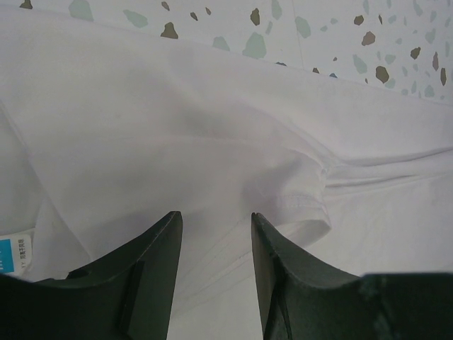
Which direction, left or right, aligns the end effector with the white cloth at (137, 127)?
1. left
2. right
1. left
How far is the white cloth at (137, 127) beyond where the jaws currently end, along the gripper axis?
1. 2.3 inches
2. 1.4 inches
1. 2.3 inches
